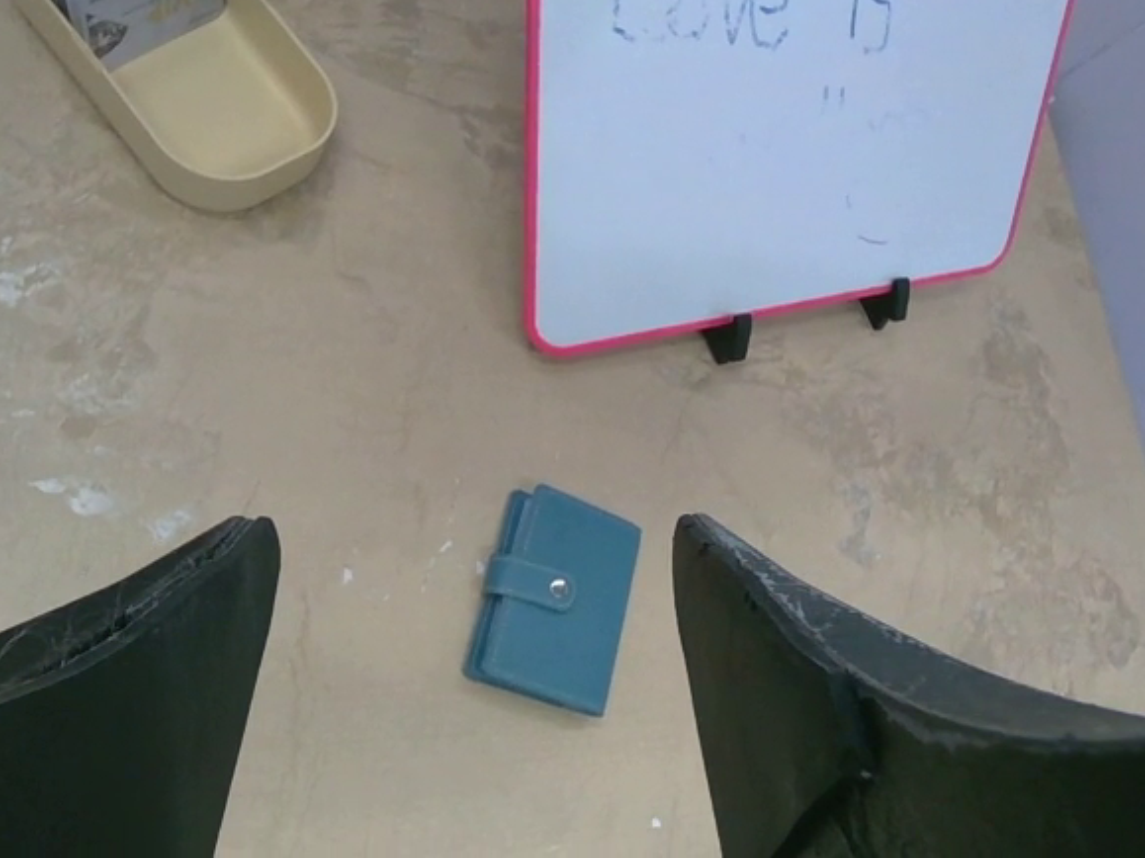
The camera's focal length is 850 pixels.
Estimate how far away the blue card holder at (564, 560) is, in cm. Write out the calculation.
Actual size ≈ 10.5 cm
Edges: (533, 696), (576, 499)
Apparent size = √((576 − 533)² + (696 − 499)²) = 202 px
Distance from the camera = focal length × actual size ÷ apparent size = 850 × 10.5 ÷ 202 = 44.2 cm
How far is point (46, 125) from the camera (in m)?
0.431
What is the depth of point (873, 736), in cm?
6.9
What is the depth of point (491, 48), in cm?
56.8
